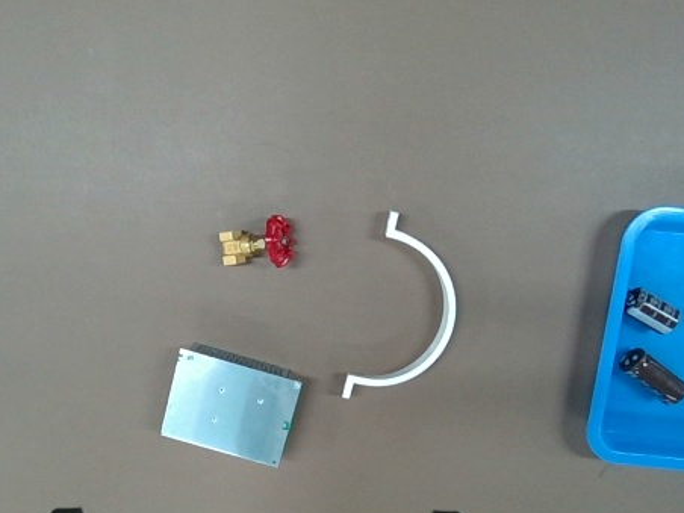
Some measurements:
Asked to hand over the right-hand one of the two as seen in the picture, which would you give, the red handwheel or the capacitor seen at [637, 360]? the capacitor
Suppose you tipped the photo onto its side so its top edge faced right. Which of the red handwheel or the capacitor would sit nearer the left edge? the capacitor
In a Ken Burns effect going from the red handwheel to the capacitor, does the view drift left or right? right
If someone blew on the grey perforated metal box seen at [233, 401] from the side facing away from the middle of the photo, which way would it drift in the image, left or right? right
